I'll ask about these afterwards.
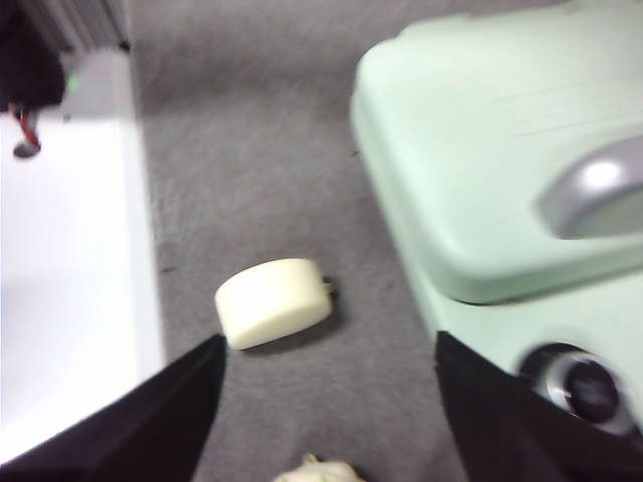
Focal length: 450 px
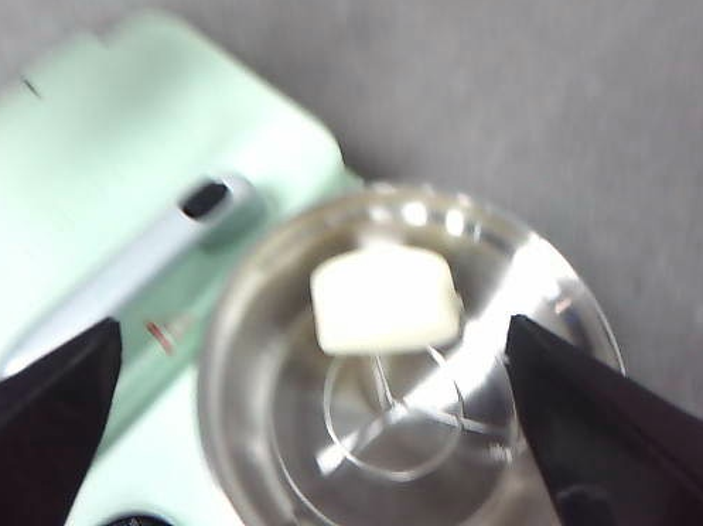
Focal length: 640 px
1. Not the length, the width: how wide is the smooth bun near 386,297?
I'd put it at 0.043m.
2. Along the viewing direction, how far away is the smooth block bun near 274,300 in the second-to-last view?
Depth: 0.243m.
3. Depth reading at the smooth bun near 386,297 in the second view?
Maybe 0.258m.
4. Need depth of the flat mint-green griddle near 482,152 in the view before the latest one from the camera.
I'd estimate 0.224m.
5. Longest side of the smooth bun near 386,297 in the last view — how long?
Estimated 0.061m.
